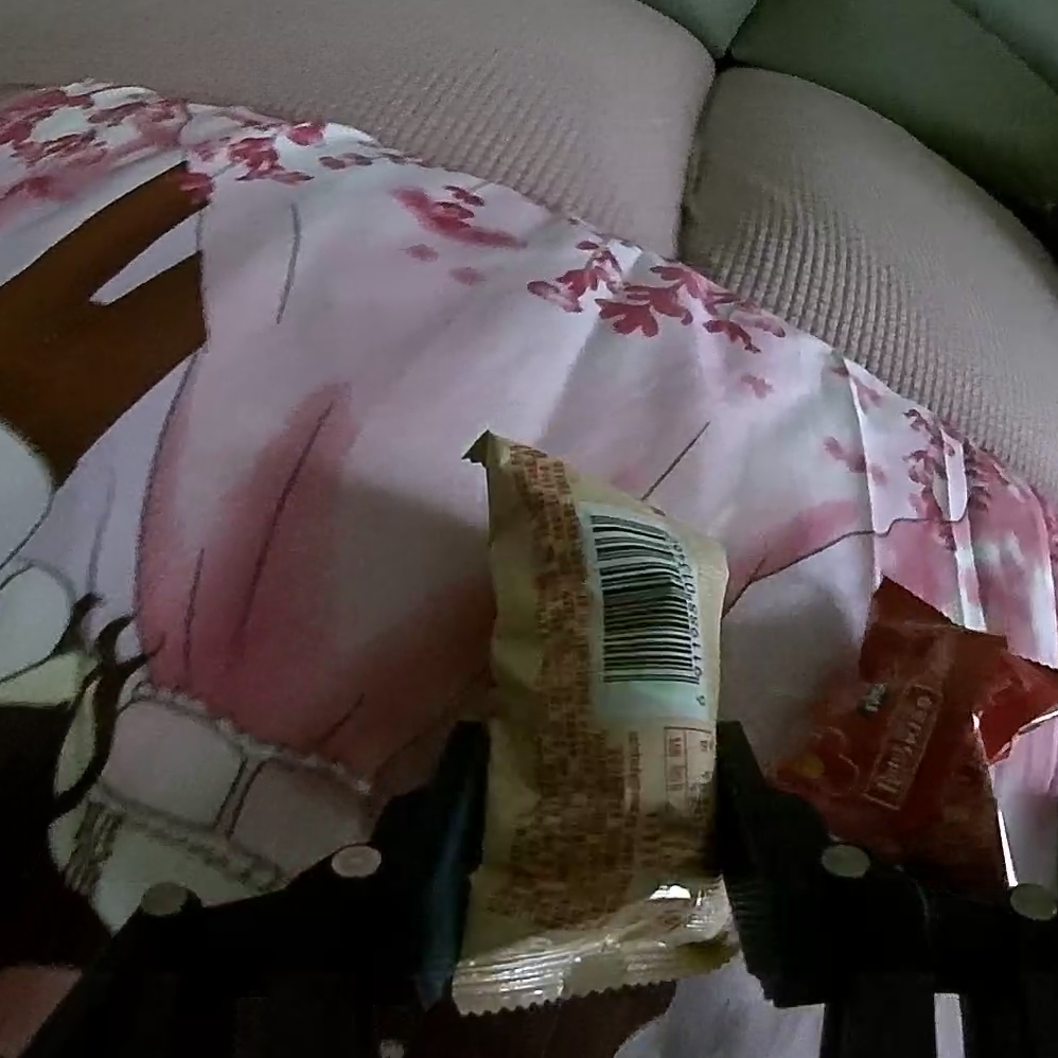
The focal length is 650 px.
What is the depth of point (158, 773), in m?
0.101
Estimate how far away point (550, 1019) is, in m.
0.110
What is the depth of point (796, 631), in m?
0.173
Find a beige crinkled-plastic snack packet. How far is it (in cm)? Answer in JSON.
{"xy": [592, 891], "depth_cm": 8.8}
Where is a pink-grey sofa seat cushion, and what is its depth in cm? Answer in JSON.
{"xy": [479, 57], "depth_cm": 29.3}
